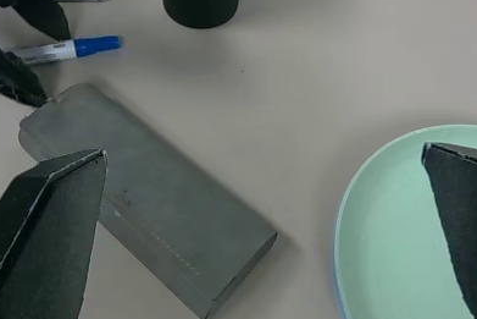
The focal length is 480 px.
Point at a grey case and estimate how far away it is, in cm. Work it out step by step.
Pixel: (179, 221)
Edges: (107, 228), (179, 153)
Span in pixels = sqrt((179 - 107)^2 + (228 - 153)^2) = 104 px
Physical span: about 5.6 cm
Depth = focal length * physical span / span in pixels = 480 * 5.6 / 104 = 25.8 cm
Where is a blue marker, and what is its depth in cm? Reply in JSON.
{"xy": [98, 44], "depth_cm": 33.5}
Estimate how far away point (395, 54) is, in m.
0.352
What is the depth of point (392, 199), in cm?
27.3
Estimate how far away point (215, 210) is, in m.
0.250
